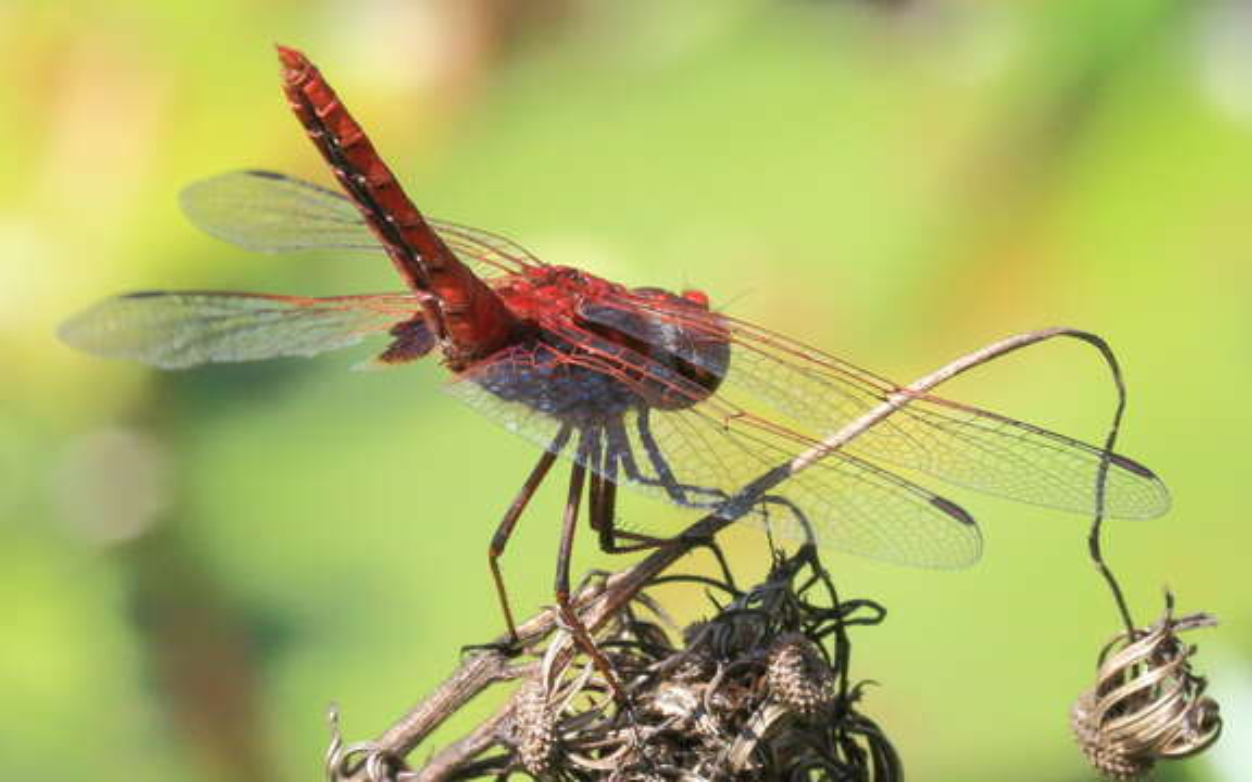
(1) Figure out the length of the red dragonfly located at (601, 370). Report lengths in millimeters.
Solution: 55 mm
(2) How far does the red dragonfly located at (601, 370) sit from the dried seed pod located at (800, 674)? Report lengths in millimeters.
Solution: 22 mm
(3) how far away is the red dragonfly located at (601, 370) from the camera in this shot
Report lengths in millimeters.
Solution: 112 mm
